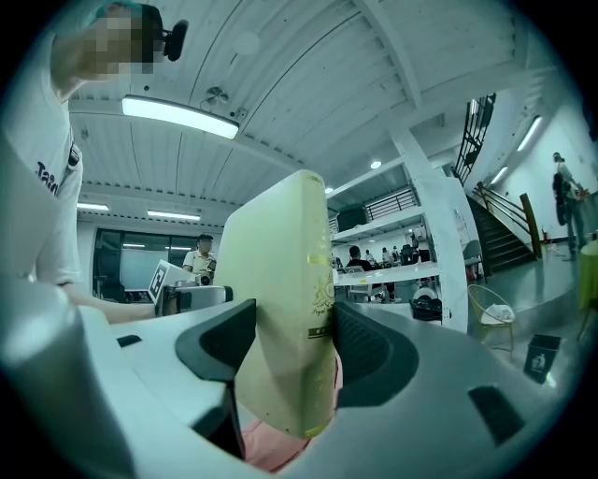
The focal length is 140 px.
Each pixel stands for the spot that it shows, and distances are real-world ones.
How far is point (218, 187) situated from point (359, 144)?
2.67 m

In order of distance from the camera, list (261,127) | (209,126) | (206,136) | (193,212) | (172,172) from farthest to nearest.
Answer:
(193,212), (172,172), (261,127), (206,136), (209,126)

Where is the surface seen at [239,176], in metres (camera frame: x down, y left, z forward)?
(-1.057, 1.030, 2.349)

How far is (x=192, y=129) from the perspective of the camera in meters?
1.11

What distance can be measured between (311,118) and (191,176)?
7.078 ft

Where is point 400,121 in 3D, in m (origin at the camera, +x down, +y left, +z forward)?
(-1.397, -1.281, 1.207)

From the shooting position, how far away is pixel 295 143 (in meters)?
1.84

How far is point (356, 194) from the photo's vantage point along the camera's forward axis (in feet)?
4.48

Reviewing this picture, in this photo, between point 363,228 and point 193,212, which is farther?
point 193,212

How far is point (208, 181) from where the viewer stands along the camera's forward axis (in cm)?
229.7

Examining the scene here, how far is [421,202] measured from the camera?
2.473ft

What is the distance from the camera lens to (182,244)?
12.516ft

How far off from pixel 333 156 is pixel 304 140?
603 millimetres

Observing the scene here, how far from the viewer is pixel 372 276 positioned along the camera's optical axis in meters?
1.02

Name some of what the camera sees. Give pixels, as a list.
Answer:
- pink cloth (266, 454)
- book (286, 271)

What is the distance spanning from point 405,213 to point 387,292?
190.1 cm

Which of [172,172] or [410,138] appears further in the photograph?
[172,172]

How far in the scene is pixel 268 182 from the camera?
8.823 feet
